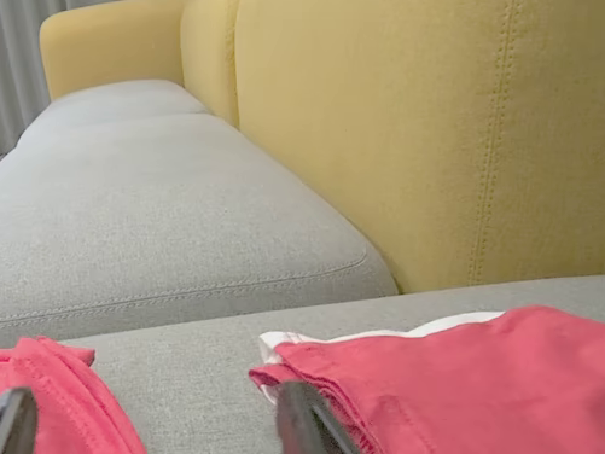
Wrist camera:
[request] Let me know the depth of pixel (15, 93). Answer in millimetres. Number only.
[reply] 3323
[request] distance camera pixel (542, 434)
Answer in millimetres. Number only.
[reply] 224
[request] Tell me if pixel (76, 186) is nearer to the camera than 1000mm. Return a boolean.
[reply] True
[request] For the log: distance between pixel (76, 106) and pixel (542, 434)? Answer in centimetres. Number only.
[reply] 194.4
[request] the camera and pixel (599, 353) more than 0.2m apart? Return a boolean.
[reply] True
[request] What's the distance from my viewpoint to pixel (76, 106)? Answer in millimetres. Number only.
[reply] 1931
